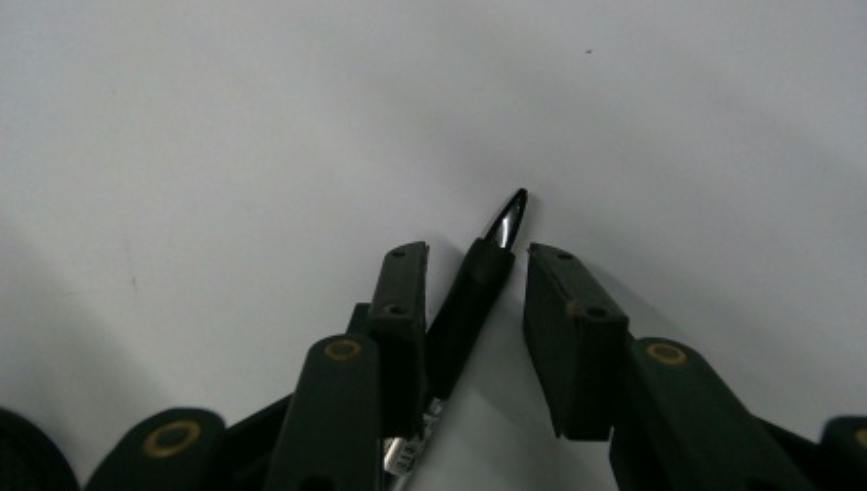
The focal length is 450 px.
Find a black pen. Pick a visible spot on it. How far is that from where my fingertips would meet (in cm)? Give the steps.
Where the fingertips would meet: at (467, 279), depth ~ 11.2 cm
Black pen: at (471, 295), depth ~ 10.6 cm
Ahead = object depth - fingertip depth = 10.6 - 11.2 = -0.6 cm
Right of the fingertips ~ 0.0 cm
Down from the fingertips ~ 0.3 cm
Distance = sqrt(ahead**2 + right**2 + down**2) = sqrt((-0.6)**2 + 0.0**2 + 0.3**2) = 0.7 cm
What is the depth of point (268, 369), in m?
0.118
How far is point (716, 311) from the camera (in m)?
0.108
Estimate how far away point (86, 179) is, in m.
0.132
